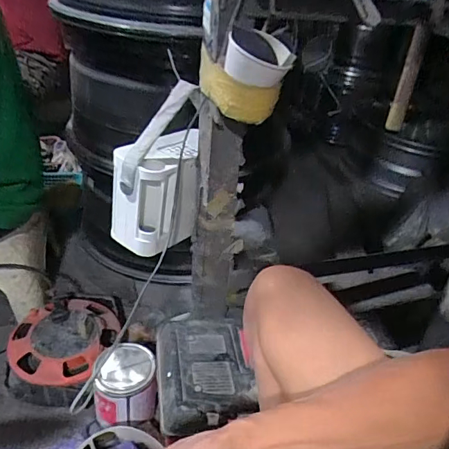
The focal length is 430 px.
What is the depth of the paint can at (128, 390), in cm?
73.6
